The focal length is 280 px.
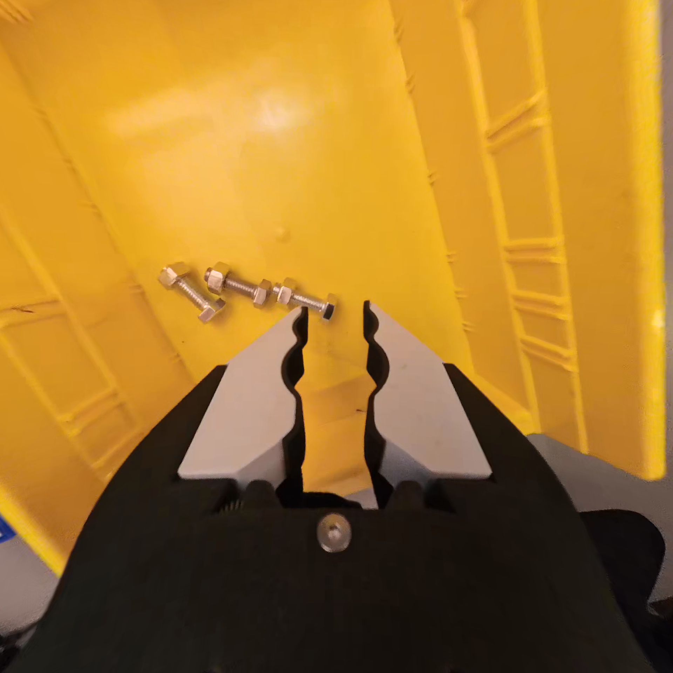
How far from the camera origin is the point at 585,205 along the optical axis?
90mm

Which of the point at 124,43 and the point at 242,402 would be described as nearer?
the point at 242,402

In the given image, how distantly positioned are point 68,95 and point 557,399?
0.284 metres

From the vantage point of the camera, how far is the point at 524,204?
0.363 feet

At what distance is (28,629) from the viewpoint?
0.834 ft

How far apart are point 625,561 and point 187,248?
417 mm

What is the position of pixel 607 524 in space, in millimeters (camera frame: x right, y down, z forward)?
(228, 157, 237)

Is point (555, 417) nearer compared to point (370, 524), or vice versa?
point (370, 524)

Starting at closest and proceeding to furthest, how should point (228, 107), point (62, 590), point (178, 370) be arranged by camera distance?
point (62, 590) → point (228, 107) → point (178, 370)

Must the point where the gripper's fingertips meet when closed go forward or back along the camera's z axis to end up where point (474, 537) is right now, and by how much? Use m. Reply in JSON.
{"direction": "back", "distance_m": 0.103}

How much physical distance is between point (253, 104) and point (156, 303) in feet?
0.406

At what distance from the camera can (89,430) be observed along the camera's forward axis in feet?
0.387

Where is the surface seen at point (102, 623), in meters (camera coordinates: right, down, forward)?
(-0.033, 0.040, 0.040)

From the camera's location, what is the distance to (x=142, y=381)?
15.0 cm

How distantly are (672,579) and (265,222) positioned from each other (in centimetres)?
49.6

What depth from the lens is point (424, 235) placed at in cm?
17.2

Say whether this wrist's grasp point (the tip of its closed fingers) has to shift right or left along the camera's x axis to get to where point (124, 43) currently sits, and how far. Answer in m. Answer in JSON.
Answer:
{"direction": "left", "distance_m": 0.104}

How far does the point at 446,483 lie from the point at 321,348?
0.134 m

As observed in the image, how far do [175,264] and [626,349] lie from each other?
201mm

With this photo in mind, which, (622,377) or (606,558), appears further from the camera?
(606,558)

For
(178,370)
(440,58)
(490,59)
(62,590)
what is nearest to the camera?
(62,590)

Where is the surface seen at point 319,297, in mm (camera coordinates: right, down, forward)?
(-11, -24, 178)

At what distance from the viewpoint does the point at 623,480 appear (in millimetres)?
239

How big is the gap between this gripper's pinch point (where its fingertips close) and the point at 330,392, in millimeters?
72

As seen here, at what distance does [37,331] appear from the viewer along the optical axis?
0.362 ft

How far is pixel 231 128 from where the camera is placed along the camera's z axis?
0.495ft

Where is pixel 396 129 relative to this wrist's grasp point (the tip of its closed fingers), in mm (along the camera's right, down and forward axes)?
(33, -98, 4)
